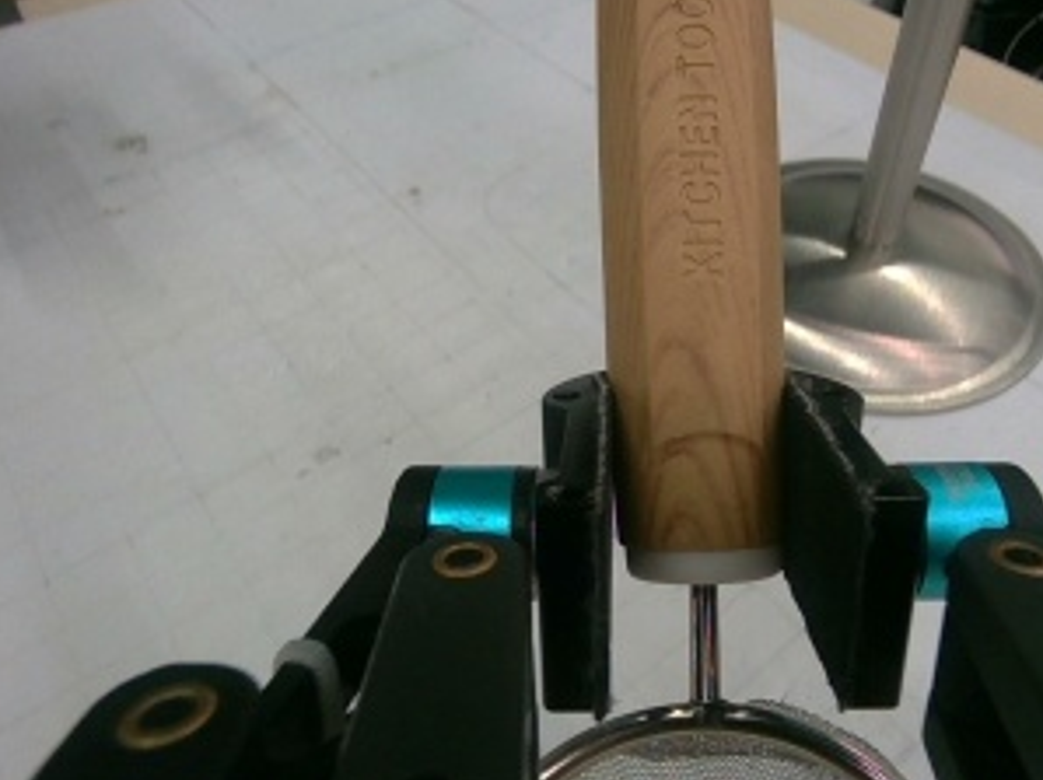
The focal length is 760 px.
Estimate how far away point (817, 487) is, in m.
0.088
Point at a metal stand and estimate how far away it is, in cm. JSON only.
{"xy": [918, 278], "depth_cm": 28.7}
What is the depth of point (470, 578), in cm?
6.6
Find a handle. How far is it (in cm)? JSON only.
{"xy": [691, 159], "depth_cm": 9.9}
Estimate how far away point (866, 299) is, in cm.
28.3
